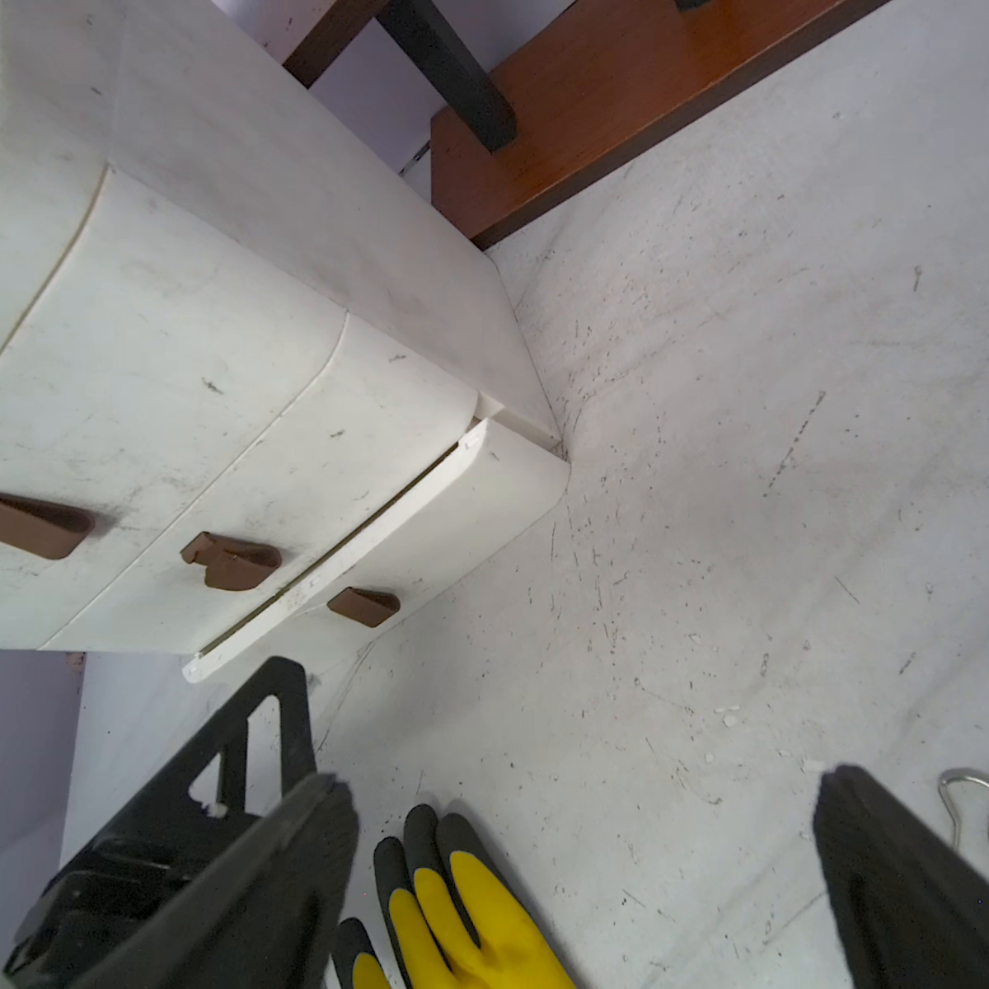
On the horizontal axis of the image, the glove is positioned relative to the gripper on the left.
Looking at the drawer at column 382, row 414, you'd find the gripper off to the right in this shot.
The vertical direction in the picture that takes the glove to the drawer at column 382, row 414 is up.
